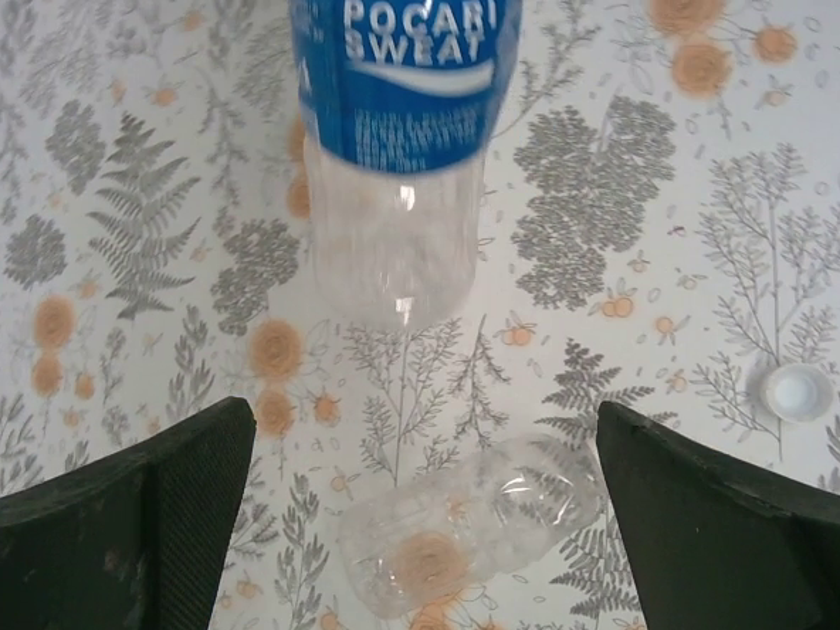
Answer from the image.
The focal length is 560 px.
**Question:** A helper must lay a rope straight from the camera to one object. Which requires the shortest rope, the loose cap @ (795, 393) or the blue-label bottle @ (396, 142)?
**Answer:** the blue-label bottle

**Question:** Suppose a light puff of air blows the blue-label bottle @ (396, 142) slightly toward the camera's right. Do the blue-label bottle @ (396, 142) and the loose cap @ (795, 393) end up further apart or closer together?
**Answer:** closer together

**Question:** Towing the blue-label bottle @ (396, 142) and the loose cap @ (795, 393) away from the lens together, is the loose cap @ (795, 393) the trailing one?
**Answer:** no

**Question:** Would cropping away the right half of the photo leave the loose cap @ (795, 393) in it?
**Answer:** no

